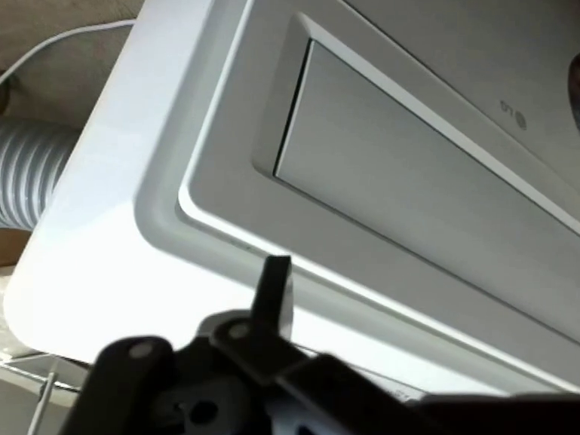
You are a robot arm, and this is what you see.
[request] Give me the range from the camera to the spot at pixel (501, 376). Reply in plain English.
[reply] The spot at pixel (501, 376) sits about 351 mm away.
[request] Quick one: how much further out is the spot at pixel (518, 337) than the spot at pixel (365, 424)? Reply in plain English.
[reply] About 265 mm.
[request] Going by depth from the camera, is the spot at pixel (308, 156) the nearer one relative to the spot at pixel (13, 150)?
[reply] yes
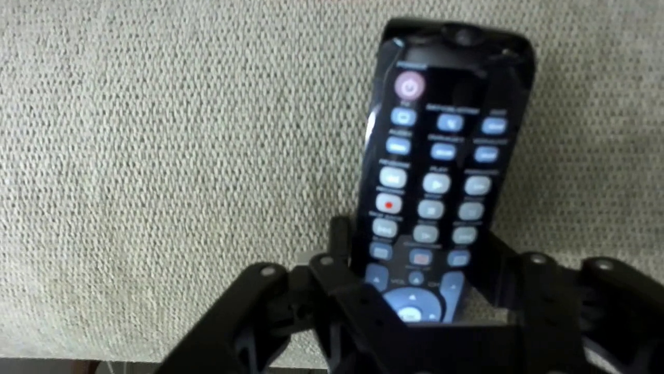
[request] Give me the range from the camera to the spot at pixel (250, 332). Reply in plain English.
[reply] The spot at pixel (250, 332) sits about 94 mm away.
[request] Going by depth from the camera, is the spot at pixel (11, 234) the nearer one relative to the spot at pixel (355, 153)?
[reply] no
